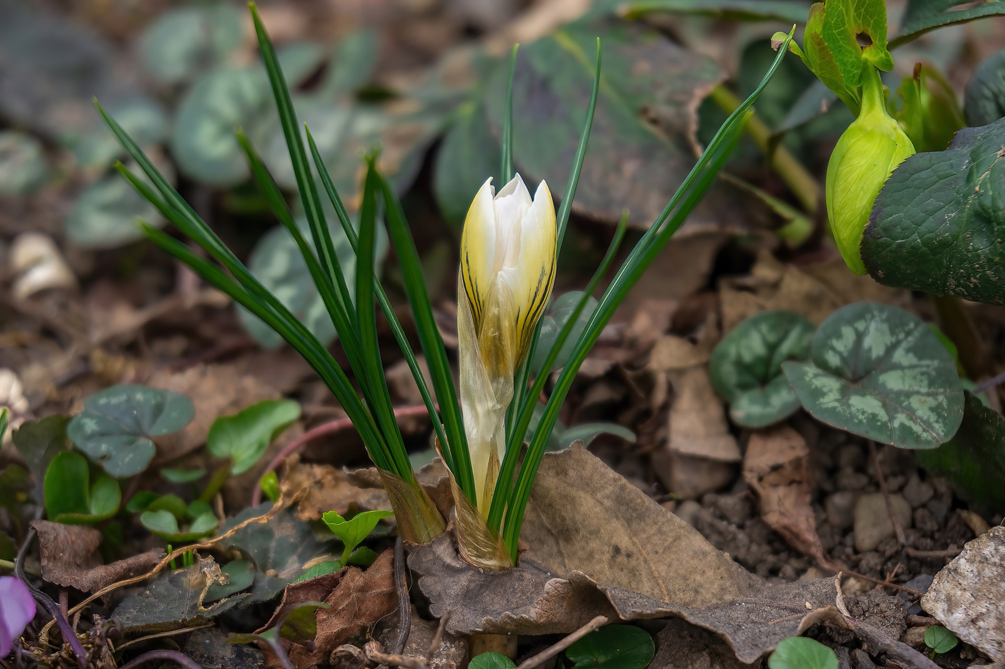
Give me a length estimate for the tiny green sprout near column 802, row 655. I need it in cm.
1 cm
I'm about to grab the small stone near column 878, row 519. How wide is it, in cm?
1 cm
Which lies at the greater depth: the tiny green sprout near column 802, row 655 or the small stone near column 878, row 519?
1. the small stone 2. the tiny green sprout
1.
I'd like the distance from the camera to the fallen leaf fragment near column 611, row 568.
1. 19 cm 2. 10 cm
1.
